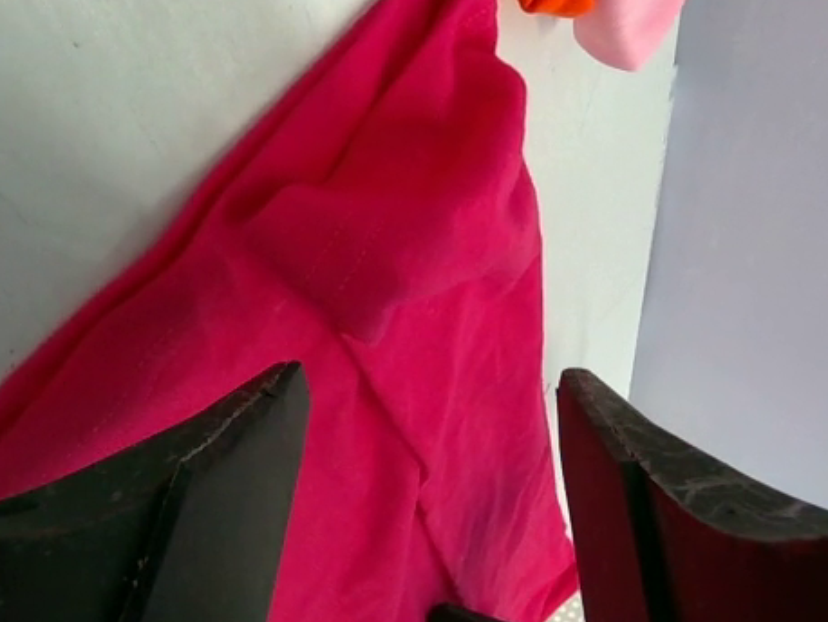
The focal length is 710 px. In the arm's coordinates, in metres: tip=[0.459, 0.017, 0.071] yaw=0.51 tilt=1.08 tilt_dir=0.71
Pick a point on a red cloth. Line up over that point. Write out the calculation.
Red cloth: at (362, 239)
Where the gripper would land: (276, 319)
Offset right in the image ~ 0.010 m
Offset up in the image ~ 0.023 m
Image right, in the arm's axes = (cos(yaw), sin(yaw)) = (cos(0.51), sin(0.51)) = (0.873, 0.488)
Image up, in the arm's axes = (-sin(yaw), cos(yaw)) = (-0.488, 0.873)
Move = offset right * image right + offset up * image up = 0.010 * (0.873, 0.488) + 0.023 * (-0.488, 0.873) = (-0.002, 0.025) m
New position = tip + move = (0.459, 0.017) + (-0.002, 0.025) = (0.457, 0.042) m
Distance to move = sqrt((-0.002)**2 + 0.025**2) = 0.025 m
Lined up before the move (within 0.02 m)? 0.025 >= 0.02, so no
